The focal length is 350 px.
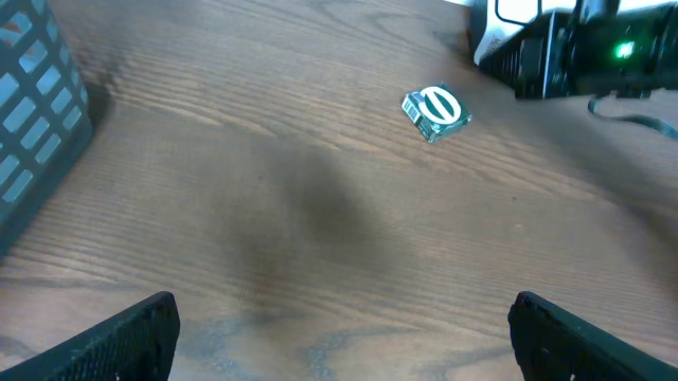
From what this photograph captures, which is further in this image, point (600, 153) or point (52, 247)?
point (600, 153)

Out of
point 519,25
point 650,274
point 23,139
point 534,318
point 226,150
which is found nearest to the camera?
point 534,318

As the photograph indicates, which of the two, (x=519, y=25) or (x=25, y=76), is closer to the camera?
(x=25, y=76)

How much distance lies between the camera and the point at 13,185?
257 millimetres

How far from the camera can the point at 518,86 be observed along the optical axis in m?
0.277

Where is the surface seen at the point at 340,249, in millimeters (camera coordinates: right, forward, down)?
(-1, 341, 58)

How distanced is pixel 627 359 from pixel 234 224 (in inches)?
12.26

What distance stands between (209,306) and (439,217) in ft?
0.811

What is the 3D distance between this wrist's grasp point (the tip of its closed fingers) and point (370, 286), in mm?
244

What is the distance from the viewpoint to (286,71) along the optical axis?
17.08 inches

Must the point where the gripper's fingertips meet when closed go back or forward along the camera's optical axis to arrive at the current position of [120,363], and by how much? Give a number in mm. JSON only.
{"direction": "back", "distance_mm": 18}

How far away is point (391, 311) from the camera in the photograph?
323 millimetres

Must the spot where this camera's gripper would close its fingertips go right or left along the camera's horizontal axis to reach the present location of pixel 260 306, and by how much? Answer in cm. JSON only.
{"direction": "left", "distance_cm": 7.1}

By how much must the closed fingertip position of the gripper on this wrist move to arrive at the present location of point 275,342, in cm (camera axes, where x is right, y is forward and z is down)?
(-5.5, 19.7, 9.6)

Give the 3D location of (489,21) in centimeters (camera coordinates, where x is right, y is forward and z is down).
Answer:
(19.9, 45.9, -22.7)

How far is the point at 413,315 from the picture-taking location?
0.325 metres

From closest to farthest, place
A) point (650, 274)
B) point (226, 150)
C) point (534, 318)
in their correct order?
point (534, 318), point (226, 150), point (650, 274)

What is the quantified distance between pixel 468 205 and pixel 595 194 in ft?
0.619

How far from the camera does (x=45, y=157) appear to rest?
280mm

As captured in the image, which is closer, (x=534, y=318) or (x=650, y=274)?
(x=534, y=318)

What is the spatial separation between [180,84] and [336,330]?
0.319 metres

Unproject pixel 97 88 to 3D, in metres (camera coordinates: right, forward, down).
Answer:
(-0.266, 0.371, -0.112)

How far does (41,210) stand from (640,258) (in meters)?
0.635

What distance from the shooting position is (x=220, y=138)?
1.220ft

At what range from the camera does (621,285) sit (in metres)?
0.385

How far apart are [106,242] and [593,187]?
55.7 centimetres

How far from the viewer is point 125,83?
38.1 cm
